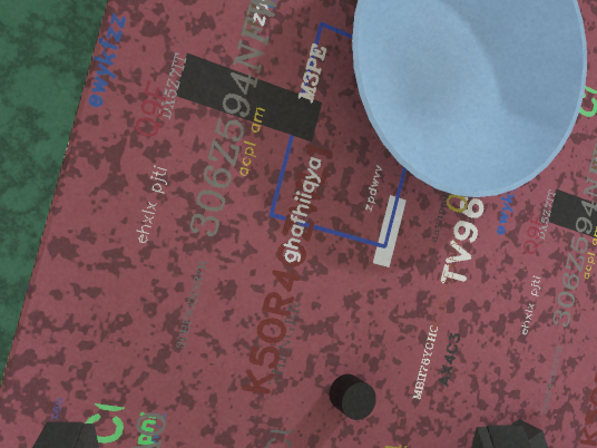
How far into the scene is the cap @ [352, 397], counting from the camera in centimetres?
32.7 cm.

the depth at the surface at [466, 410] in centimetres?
37.4 cm.

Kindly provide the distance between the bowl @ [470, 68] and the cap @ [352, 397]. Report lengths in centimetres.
19.3 cm.

